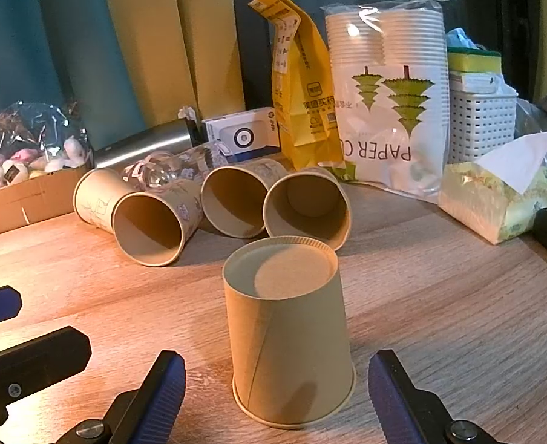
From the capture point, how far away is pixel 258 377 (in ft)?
0.526

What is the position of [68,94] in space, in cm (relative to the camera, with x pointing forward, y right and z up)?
(50.4, -32.3, 21.0)

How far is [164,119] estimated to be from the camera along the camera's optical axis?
56.7cm

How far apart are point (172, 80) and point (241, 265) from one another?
46.0 cm

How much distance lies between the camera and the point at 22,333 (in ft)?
0.826

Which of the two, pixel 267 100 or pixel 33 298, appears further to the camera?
pixel 267 100

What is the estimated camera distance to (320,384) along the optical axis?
162 millimetres

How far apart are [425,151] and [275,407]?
312mm

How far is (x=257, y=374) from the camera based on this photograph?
0.523ft

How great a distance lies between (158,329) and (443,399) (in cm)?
19.3

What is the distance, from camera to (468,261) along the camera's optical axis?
27.7 centimetres

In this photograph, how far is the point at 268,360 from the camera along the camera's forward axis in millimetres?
154

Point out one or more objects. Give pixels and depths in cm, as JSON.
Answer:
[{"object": "brown paper cup", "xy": [290, 339], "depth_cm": 14.9}, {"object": "yellow bag", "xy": [299, 85], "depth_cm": 47.4}, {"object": "wooden table", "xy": [493, 321], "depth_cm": 21.2}, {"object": "white basket", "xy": [481, 117], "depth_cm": 36.5}, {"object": "tissue pack", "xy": [506, 189], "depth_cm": 28.1}]

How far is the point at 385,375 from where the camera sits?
10.1 centimetres

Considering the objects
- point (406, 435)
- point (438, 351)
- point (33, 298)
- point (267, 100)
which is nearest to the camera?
point (406, 435)

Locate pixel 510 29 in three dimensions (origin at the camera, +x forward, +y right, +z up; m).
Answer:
(0.849, 0.710, 0.607)

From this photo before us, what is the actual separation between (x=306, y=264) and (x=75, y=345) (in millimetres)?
105

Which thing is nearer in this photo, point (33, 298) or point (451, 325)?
point (451, 325)
